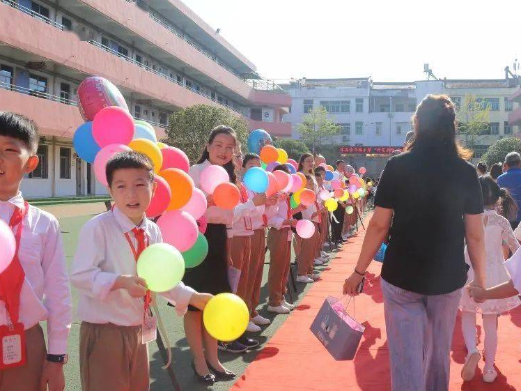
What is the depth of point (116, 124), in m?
2.850
